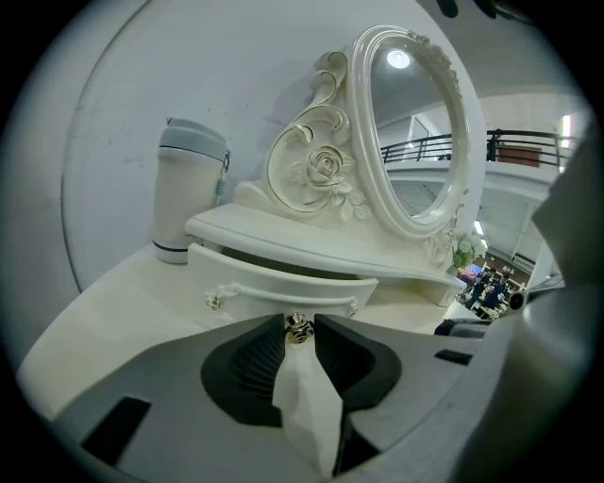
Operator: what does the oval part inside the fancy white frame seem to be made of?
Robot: it looks like reflective mirror glass.
Operator: Depth estimate for the spot at (356, 297), please. I need it in centimetres.
Robot: 12.7
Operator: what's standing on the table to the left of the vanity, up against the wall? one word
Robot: tumbler
Operator: Need depth of the drawer located at (282, 288) from the camera. I need it in centimetres.
Robot: 10.5
Operator: I'm trying to tell which is farther from the camera, the spot at (196, 287) or the spot at (414, 247).
Robot: spot at (414, 247)
Operator: Where along the depth axis is the spot at (178, 277), counting from the camera in centimetres?
Robot: 14.2
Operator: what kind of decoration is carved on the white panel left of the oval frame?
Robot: it has a raised rose with leaves and curly scrolls.
